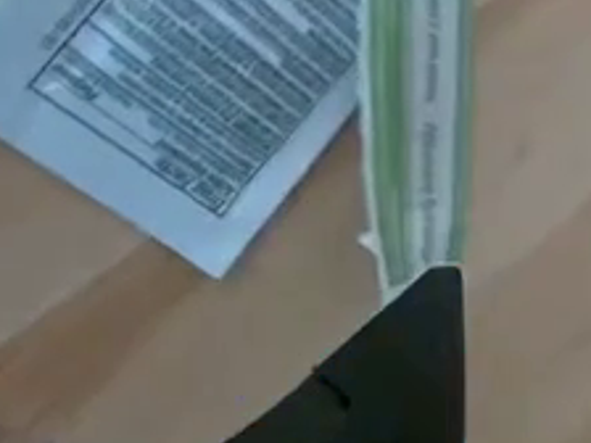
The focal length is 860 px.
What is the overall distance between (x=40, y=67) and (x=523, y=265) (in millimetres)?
90

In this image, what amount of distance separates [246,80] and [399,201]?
3.4cm

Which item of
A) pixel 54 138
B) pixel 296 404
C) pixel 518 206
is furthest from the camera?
pixel 518 206

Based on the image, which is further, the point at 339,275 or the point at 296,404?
the point at 339,275

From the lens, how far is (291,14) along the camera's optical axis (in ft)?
0.44

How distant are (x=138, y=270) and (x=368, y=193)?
0.04m

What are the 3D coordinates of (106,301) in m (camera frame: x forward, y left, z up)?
(0.143, 0.028, -0.012)

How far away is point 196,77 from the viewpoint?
134 mm

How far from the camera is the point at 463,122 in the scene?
14.8 cm

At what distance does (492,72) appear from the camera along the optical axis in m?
0.15

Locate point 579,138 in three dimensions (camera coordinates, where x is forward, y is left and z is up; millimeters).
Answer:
(156, -54, 16)

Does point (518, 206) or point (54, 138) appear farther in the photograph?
point (518, 206)

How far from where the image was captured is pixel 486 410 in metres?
0.17

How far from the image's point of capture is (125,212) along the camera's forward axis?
0.14 metres

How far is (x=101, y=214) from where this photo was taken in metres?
0.14

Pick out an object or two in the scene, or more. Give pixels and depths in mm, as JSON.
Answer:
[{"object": "white square packet", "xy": [186, 22], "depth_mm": 131}, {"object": "narrow green strip", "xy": [418, 112], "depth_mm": 145}]

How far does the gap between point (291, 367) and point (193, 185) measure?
3.8cm

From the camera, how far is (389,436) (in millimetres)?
66
